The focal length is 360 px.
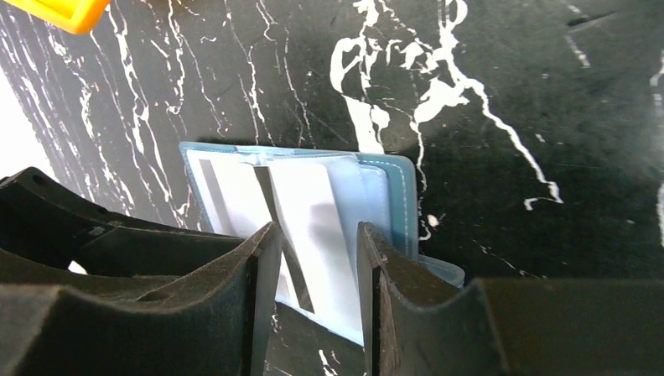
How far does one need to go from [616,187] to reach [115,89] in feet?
1.018

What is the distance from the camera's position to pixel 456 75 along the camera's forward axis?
0.362 ft

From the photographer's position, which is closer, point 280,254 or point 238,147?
point 280,254

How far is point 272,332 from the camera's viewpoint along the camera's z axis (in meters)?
0.261

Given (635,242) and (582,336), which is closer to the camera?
(582,336)

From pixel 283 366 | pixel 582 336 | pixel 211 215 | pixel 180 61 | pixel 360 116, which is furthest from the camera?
pixel 283 366

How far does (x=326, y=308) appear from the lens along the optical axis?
19.1cm

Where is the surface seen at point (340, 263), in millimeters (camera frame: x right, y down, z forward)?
(4, 35, 170)

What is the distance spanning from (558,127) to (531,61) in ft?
0.064

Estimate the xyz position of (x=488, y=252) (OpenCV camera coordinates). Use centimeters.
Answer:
(5.5, 2.2, 12.6)

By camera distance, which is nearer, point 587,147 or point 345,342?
point 587,147

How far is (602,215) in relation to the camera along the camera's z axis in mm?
99

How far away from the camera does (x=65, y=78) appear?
339mm

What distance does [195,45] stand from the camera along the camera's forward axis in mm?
190

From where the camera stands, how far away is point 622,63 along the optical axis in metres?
0.085

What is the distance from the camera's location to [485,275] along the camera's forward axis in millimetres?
130

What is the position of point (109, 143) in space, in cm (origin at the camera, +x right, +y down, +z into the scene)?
(-20.1, -4.0, 32.8)

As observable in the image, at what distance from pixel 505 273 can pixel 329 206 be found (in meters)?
0.073

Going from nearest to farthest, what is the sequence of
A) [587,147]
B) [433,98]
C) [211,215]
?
[587,147], [433,98], [211,215]

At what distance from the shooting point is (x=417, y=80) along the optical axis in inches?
4.69

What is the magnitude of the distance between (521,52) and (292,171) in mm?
102

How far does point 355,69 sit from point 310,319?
14.1 cm

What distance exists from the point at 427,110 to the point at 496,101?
22 millimetres
